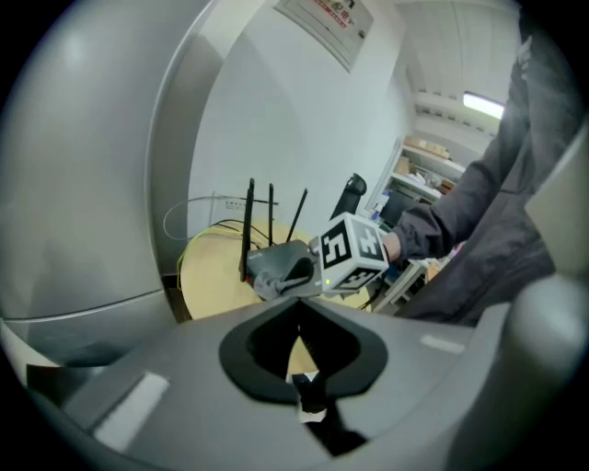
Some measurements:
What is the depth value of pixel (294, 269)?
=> 25.8cm or so.
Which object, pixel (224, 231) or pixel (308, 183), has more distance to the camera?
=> Pixel (308, 183) sits farther back.
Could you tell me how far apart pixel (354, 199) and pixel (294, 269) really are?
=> Around 127.8cm, point to point.
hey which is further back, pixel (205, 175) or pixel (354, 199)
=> Probably pixel (354, 199).
